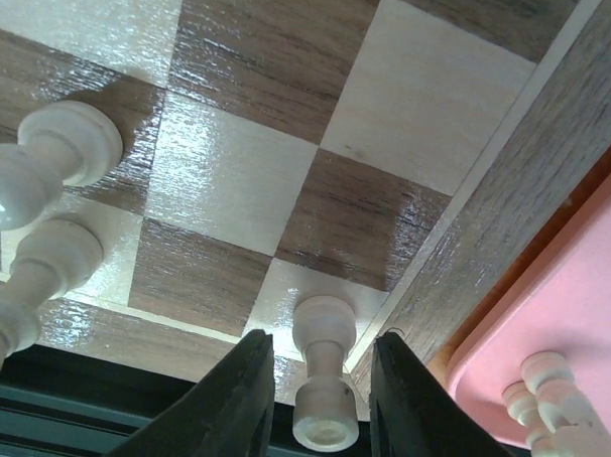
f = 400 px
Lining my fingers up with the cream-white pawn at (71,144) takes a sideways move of 4 cm to the left.
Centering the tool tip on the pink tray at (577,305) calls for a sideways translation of 8 cm to the right.
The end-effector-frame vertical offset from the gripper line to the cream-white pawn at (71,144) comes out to 5 cm up.
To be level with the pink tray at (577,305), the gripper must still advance 3 cm.
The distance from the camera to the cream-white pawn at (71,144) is 7 cm.
